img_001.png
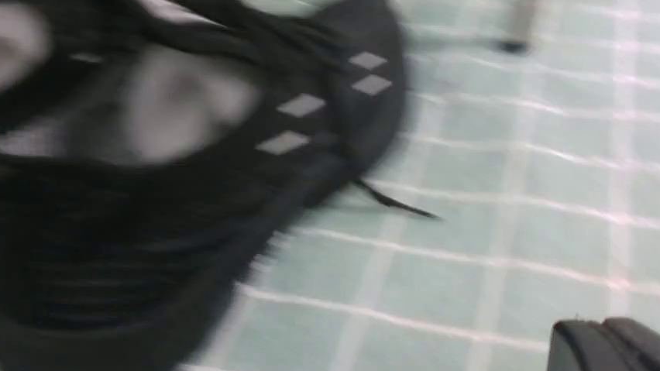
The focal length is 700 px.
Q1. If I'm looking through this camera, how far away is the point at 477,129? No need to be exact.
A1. 37 cm

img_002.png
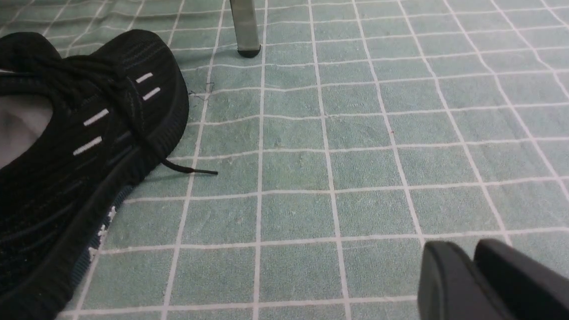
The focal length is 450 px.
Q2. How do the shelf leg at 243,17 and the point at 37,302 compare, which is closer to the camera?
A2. The point at 37,302

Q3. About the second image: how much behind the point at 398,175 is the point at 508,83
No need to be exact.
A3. 7 cm

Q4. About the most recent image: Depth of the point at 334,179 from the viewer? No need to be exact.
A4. 30 cm

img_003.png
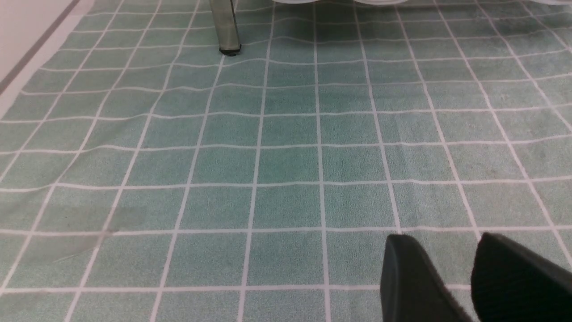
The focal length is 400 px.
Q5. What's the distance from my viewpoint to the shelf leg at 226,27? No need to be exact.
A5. 38 cm

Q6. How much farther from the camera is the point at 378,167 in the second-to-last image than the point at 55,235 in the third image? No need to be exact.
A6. 6 cm

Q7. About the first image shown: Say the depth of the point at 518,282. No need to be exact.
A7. 29 cm

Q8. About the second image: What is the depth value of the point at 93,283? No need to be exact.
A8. 26 cm

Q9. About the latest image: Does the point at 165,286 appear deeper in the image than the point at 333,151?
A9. No

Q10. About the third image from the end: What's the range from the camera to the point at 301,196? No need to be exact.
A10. 29 cm

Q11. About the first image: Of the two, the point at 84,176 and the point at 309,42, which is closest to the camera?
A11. The point at 84,176

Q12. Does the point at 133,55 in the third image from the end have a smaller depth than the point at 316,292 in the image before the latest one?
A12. No

